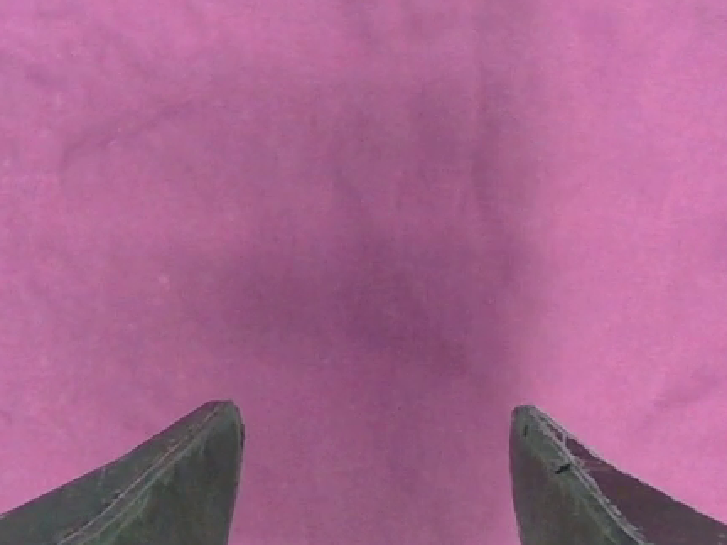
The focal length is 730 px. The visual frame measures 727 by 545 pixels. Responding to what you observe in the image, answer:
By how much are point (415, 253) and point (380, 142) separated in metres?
0.039

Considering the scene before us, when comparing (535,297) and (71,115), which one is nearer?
(71,115)

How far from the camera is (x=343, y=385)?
25.5 centimetres

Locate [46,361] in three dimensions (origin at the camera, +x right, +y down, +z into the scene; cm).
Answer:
(-9.9, 2.8, 23.2)

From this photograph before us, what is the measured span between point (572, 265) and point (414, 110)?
8.1cm

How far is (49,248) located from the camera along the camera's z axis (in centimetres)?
22.7

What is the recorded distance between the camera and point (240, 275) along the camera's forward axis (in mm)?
241

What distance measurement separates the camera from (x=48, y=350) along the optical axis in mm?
231

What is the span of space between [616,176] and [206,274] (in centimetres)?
14.9

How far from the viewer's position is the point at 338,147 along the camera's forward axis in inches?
9.53

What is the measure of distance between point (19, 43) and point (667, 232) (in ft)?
0.740

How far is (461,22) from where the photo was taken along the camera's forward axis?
0.804 feet

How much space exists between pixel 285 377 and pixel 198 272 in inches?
1.81

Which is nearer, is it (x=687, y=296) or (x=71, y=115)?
(x=71, y=115)

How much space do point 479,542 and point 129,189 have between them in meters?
0.181

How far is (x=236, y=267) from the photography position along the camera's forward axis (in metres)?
0.241

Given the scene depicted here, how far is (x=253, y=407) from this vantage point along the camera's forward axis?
0.815ft

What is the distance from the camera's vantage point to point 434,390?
10.32 inches

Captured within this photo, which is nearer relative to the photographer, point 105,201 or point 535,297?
point 105,201

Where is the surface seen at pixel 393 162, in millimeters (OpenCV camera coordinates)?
(10, -36, 247)

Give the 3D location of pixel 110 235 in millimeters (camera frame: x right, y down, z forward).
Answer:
(-78, -11, 231)
